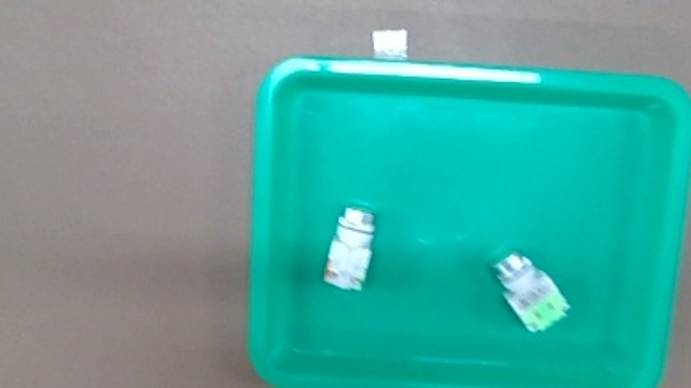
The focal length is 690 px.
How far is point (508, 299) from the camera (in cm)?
54.8
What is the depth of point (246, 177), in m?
0.558
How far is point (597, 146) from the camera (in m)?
0.548
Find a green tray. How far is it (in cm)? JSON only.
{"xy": [483, 155], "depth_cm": 55.1}
